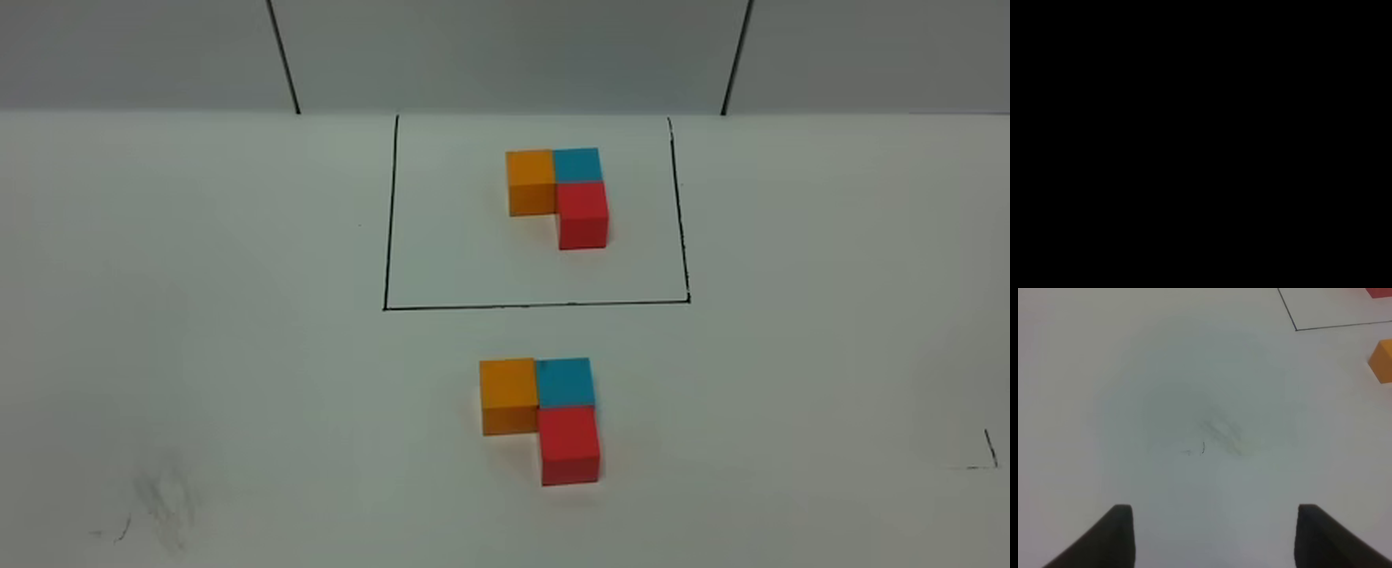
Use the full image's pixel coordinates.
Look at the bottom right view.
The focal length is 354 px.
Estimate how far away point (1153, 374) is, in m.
0.446
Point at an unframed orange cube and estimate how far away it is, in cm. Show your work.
Pixel: (1383, 359)
Opposite edges: (1379, 340), (1379, 382)
Size in the image = 382 - 340 = 42 px
Physical size: about 4.8 cm
Depth = focal length * physical size / size in the image = 354 * 4.8 / 42 = 40.5 cm
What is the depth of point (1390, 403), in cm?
41.3
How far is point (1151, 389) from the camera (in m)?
0.432
